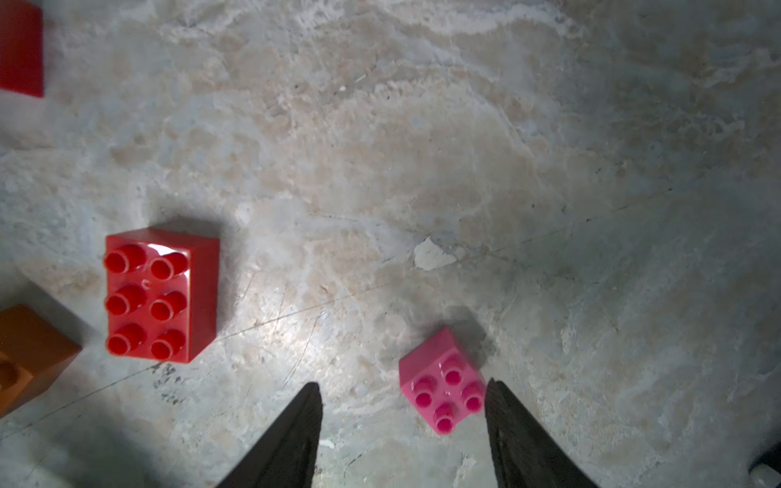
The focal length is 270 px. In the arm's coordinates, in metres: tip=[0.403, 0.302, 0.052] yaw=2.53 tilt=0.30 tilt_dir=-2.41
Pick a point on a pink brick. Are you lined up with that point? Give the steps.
Pink brick: at (440, 382)
Going straight down, the gripper lands at: (390, 332)
Gap right in the image ≈ 0.021 m
Gap up in the image ≈ -0.012 m
Image right, in the arm's axes = (cos(yaw), sin(yaw)) = (cos(2.53), sin(2.53)) = (-0.819, 0.574)
Image up, in the arm's axes = (-sin(yaw), cos(yaw)) = (-0.574, -0.819)
Move = gap right × image right + gap up × image up = 0.021 × (-0.819, 0.574) + (-0.012) × (-0.574, -0.819) = (-0.010, 0.022) m
Goal = tip + move = (0.403, 0.302) + (-0.010, 0.022) = (0.393, 0.324) m
Length of the move = √((-0.010)² + 0.022²) = 0.024 m
Lined up (within 0.02 m)? 0.024 ≥ 0.02, so no
